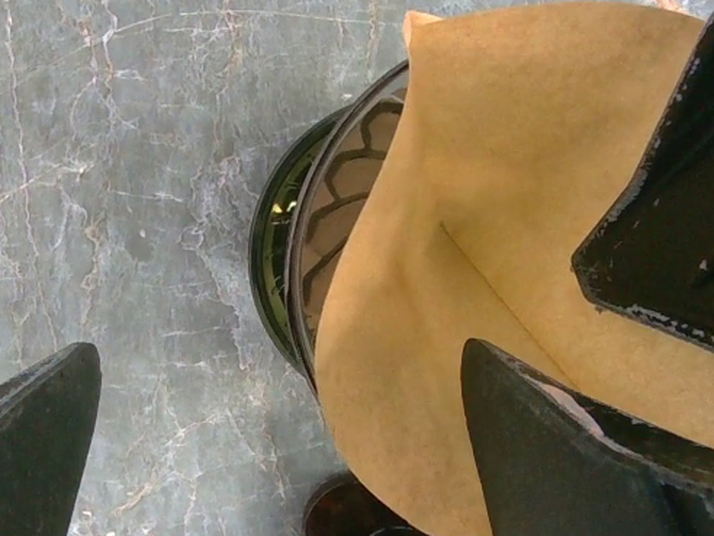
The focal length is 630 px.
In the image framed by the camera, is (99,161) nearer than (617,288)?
No

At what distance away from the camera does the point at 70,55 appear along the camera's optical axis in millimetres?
259

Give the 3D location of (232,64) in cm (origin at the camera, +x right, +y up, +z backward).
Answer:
(-5.5, 8.9, -27.1)

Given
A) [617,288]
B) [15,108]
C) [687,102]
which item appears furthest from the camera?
[15,108]

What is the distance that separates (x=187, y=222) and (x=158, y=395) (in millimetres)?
82

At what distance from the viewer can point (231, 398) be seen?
0.955 feet

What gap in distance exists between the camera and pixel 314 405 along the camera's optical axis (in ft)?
0.98

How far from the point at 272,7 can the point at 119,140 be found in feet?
0.29

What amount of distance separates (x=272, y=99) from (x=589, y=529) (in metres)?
0.23

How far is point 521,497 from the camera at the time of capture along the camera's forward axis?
11.3cm

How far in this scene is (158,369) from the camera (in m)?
0.28

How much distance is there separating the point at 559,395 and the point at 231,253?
0.20 m

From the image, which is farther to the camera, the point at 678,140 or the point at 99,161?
the point at 99,161

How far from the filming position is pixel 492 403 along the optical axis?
0.420 feet

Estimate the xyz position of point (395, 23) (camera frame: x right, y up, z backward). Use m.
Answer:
(0.016, 0.107, -0.281)

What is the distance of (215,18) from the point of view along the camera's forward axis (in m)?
0.27

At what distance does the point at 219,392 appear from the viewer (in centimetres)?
29.0

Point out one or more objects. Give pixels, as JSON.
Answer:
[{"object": "brown paper coffee filter", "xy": [517, 202]}]
